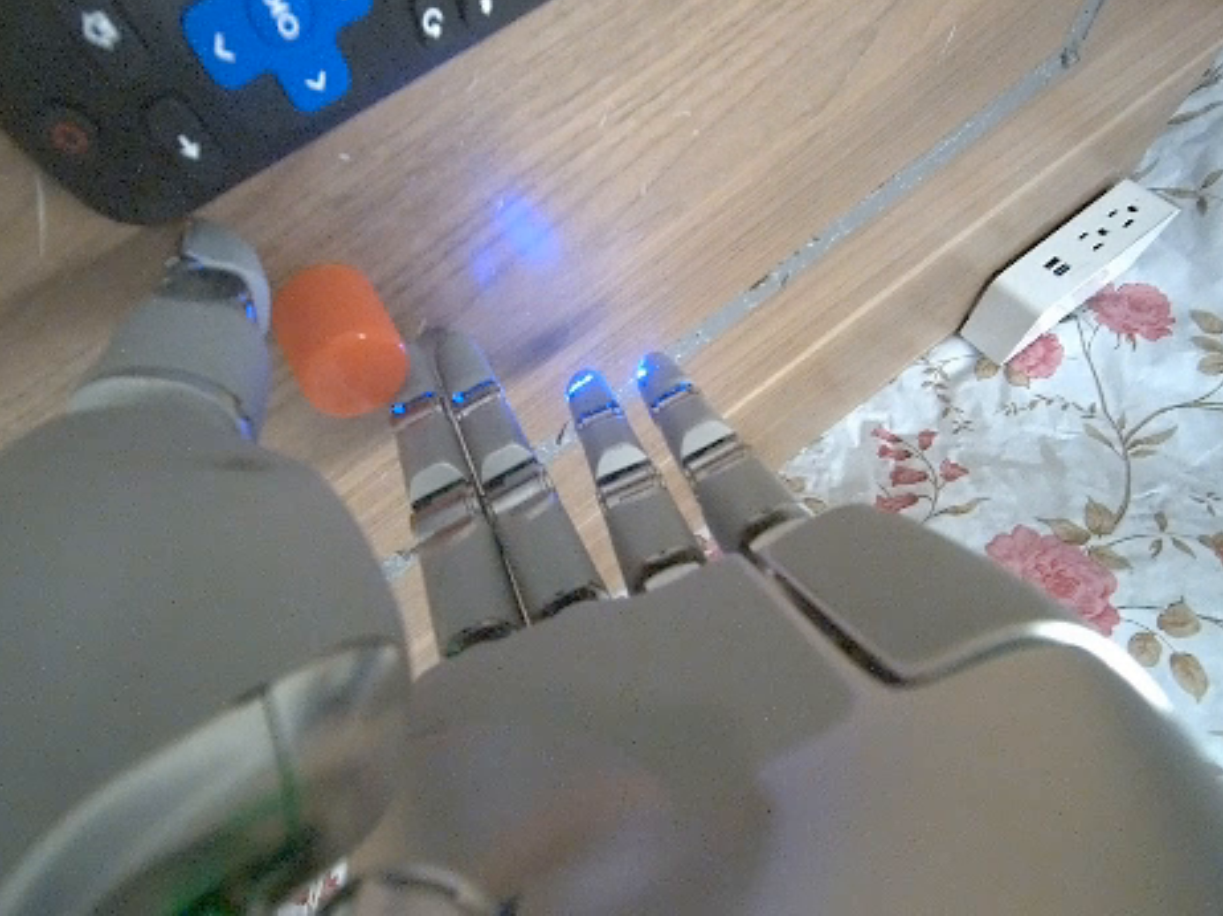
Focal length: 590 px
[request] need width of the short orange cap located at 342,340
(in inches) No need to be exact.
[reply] 1 inch
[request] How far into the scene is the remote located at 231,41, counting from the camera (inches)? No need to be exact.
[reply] 4 inches
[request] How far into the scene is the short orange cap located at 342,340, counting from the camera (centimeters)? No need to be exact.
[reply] 13 centimeters
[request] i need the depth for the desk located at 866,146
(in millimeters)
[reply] 239 millimeters
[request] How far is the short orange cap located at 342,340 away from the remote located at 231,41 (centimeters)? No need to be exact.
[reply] 6 centimeters
